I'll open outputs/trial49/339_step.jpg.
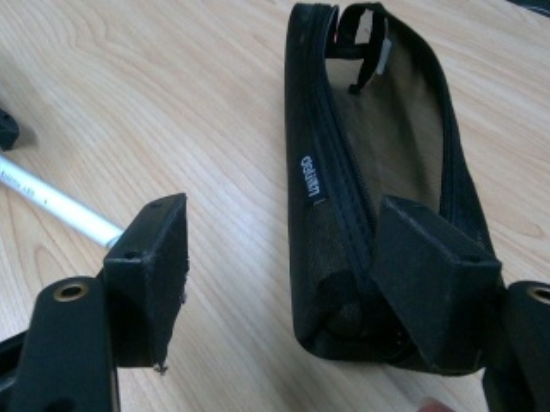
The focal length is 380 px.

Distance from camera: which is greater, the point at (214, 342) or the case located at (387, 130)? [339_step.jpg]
case located at (387, 130)
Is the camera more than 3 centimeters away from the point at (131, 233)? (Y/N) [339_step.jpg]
Y
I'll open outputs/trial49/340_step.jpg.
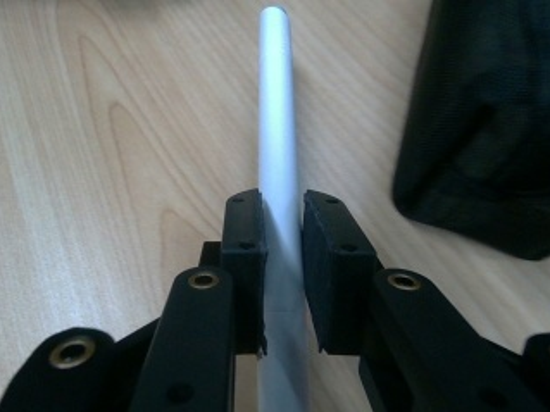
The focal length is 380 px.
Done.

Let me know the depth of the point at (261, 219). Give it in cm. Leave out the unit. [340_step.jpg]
8.9
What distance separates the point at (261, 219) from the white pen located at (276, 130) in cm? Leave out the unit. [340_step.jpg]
4.2
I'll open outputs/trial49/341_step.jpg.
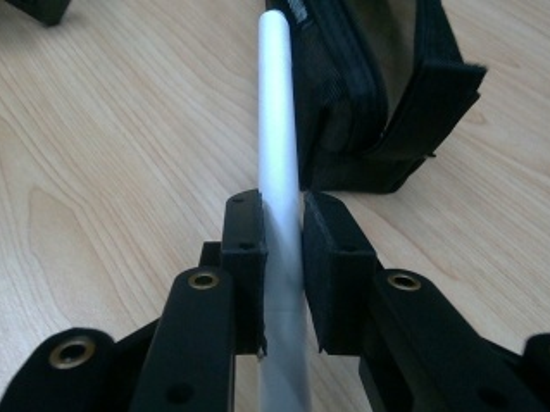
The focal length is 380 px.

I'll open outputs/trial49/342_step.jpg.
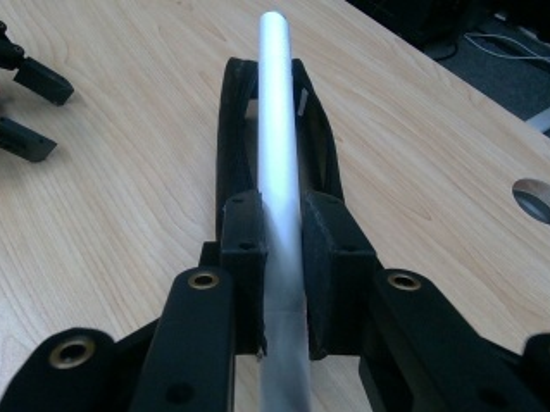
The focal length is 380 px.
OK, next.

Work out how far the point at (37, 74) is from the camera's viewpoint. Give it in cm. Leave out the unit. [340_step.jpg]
16.1
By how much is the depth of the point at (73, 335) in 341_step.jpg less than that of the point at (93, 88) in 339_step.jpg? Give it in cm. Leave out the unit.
20.7
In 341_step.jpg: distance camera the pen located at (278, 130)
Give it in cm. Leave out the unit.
12.5
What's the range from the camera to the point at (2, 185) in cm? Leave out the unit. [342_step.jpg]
25.2
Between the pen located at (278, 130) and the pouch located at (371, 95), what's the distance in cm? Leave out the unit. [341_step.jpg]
3.6
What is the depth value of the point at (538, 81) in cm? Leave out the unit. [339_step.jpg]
31.0
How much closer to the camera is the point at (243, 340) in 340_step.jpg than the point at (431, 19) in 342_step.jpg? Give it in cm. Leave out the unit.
155.3
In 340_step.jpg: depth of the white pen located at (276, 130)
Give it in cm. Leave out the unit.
12.0
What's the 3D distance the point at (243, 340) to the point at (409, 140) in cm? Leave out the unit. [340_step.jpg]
8.8
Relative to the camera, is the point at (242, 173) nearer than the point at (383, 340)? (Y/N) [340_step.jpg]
N
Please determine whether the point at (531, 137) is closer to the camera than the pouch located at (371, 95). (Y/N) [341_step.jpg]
N
